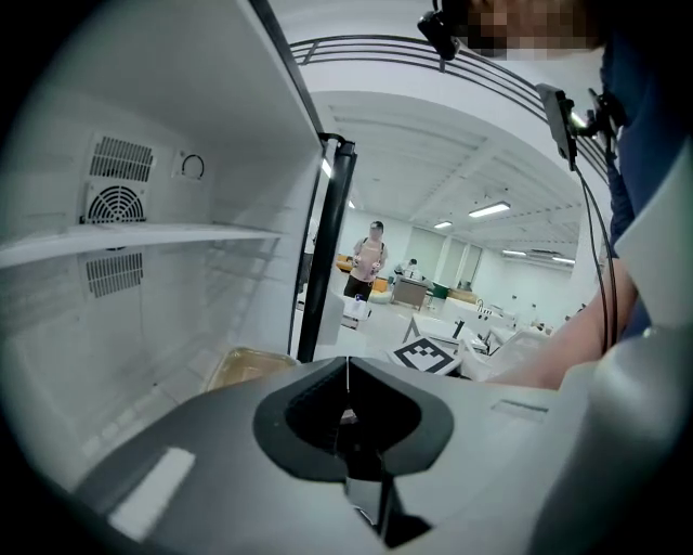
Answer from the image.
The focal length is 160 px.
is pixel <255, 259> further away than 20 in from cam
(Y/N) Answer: N.
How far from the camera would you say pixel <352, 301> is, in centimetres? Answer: I'd estimate 142.2 cm.
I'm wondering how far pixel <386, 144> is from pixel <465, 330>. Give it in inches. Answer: About 107.1 in apart.
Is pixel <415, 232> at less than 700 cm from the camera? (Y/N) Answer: Y.
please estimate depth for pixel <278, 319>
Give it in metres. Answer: 0.283 m or so.
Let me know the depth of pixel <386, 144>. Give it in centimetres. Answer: I'd say 202.8 cm.
